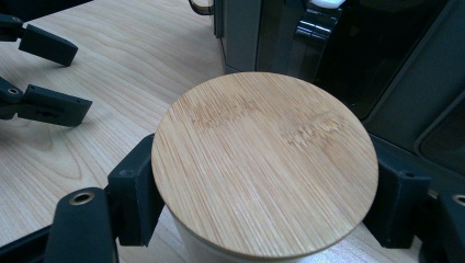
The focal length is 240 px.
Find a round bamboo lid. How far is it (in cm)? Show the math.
Position in the image: (265, 159)
Opposite edges: (152, 167), (377, 167)
Size in the image = 377 − 152 = 225 px
Real size ≈ 5.4 cm
Distance = focal length × real size / size in the image = 240 × 5.4 / 225 = 5.8 cm
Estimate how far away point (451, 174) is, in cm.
11.7
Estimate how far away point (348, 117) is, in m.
0.067
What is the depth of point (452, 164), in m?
0.115
